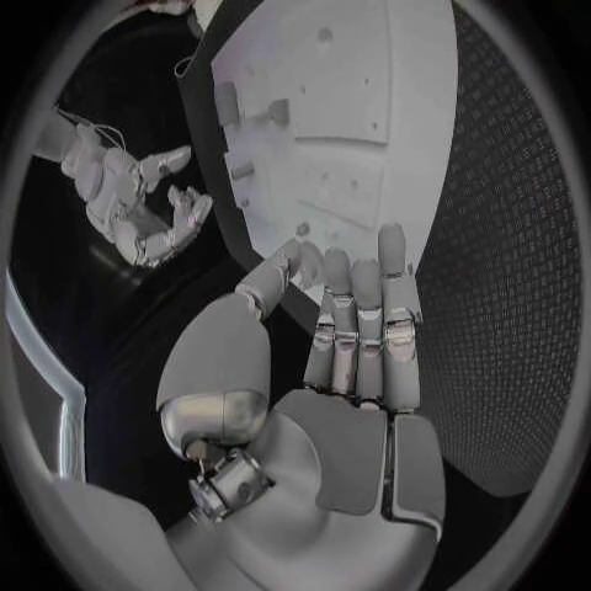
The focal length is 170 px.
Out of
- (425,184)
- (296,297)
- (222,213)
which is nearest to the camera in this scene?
(425,184)

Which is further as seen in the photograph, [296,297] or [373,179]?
[296,297]

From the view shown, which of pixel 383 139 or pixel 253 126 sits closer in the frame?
pixel 383 139

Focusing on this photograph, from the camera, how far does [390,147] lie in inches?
4.07

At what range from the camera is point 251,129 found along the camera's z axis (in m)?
0.210

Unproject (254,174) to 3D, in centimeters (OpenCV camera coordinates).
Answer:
(-7.4, -16.6, 25.0)

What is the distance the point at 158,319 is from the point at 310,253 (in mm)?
1625

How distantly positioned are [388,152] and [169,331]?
4.994ft

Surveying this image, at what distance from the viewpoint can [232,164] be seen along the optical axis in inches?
11.40

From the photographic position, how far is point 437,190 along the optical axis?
9.3 centimetres

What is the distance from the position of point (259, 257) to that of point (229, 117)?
0.304m

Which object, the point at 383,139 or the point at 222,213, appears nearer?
the point at 383,139

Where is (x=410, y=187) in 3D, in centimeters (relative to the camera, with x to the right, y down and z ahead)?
(9.5, -7.2, 10.9)

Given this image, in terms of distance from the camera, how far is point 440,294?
0.130 meters

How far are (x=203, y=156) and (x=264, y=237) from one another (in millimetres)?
362

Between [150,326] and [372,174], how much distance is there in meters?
1.775

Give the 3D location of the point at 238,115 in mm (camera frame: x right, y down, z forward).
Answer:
(-97, -237, 202)

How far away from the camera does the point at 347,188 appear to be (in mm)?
149

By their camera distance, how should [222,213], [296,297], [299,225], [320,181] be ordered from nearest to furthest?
[320,181] < [299,225] < [296,297] < [222,213]

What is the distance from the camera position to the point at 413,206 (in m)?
0.115

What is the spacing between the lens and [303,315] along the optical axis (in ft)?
1.380

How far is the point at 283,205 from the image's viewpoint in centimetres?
25.0

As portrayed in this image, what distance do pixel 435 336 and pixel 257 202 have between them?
331mm
